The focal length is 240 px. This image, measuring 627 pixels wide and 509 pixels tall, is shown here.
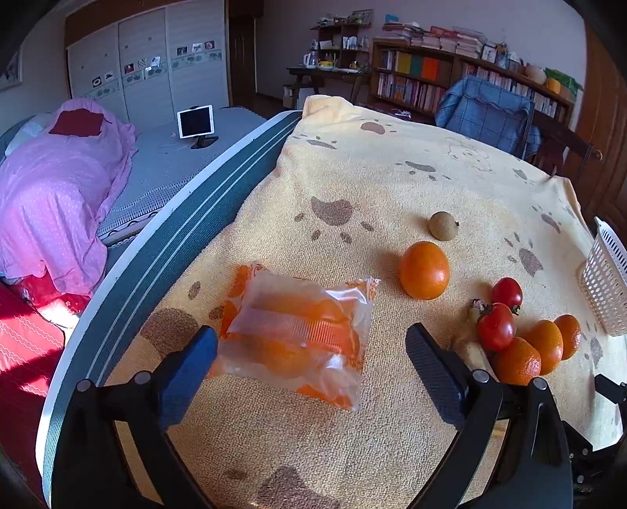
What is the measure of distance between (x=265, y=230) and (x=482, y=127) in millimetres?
1408

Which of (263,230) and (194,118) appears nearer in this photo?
(263,230)

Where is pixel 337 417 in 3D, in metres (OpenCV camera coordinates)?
(0.014, 0.084, 0.107)

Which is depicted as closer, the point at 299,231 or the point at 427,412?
the point at 427,412

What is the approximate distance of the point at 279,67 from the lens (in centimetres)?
315.6

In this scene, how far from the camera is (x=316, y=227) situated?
0.663 ft

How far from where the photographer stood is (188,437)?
89 mm

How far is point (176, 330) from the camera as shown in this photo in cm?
12.6

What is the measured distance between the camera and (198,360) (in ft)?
0.28

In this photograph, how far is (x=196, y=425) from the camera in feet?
0.31

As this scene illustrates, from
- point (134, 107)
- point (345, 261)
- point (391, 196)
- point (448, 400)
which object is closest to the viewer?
point (448, 400)

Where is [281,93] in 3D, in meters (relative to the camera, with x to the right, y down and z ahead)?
(-0.522, -2.853, 3.459)

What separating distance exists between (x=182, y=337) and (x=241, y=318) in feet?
0.17

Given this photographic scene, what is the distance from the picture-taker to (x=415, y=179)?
9.74 inches

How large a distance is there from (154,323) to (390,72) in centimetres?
218.9

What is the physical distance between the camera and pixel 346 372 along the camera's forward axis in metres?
0.10

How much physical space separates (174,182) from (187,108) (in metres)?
2.69

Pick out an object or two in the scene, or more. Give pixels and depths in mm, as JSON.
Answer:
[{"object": "blue-draped chair", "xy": [486, 110], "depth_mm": 856}, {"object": "small brown fruit", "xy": [444, 226], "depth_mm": 187}]
